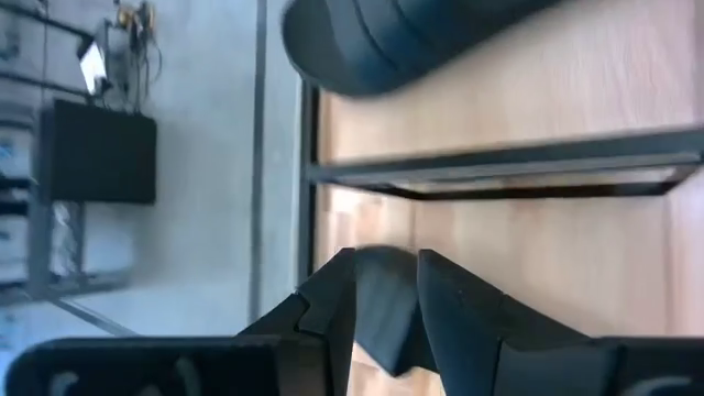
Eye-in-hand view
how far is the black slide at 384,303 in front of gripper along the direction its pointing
20.3 cm
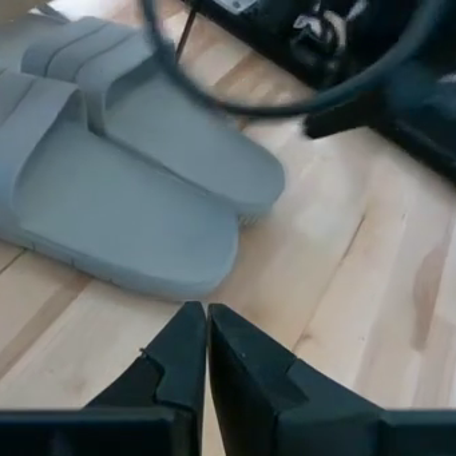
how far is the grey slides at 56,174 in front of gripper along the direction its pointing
18.4 cm
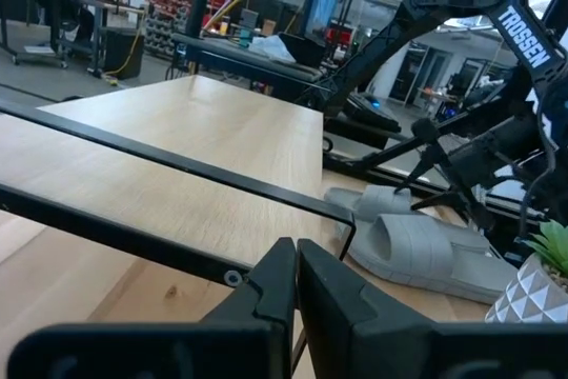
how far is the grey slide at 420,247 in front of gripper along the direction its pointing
28.6 cm
